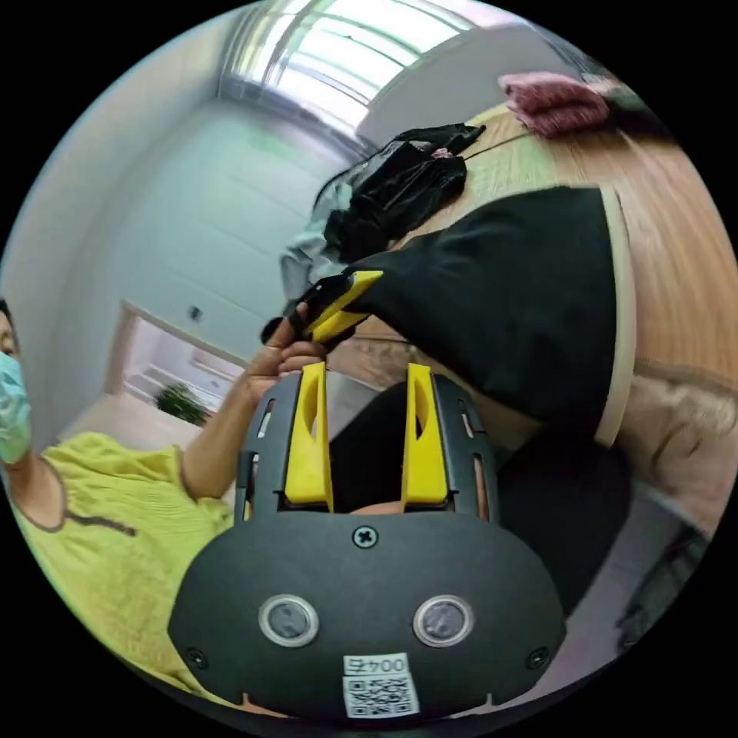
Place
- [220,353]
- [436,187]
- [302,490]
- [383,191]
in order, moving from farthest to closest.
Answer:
[220,353] → [383,191] → [436,187] → [302,490]

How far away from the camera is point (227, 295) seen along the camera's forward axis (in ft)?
5.269

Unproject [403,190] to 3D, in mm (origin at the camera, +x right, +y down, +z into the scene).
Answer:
(105, -551, 500)

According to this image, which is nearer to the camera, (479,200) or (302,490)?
(302,490)

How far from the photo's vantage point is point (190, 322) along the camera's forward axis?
1509 millimetres

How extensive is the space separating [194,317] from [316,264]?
1.639 meters

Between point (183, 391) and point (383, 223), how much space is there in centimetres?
324.7

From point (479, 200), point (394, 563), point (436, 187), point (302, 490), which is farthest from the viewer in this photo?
point (436, 187)

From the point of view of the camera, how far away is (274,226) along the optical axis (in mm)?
1624

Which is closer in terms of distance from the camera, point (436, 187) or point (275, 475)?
point (275, 475)

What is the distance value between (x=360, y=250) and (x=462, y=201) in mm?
349

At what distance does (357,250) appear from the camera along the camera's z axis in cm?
62.7

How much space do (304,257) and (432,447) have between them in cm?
79.5

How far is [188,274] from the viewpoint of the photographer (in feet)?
4.569

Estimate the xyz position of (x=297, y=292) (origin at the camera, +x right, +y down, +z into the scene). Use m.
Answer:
(-0.282, -0.318, 0.777)

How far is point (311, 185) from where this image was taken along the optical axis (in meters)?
1.647

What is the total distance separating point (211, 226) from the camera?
1.357 metres

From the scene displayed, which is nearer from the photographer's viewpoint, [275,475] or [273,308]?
[275,475]

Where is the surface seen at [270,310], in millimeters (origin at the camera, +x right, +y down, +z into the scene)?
(-910, -586, 1800)

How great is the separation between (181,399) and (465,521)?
328.5cm

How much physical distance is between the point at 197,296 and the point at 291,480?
2.201m

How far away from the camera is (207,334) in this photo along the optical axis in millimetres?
1608

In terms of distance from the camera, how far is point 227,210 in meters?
1.380
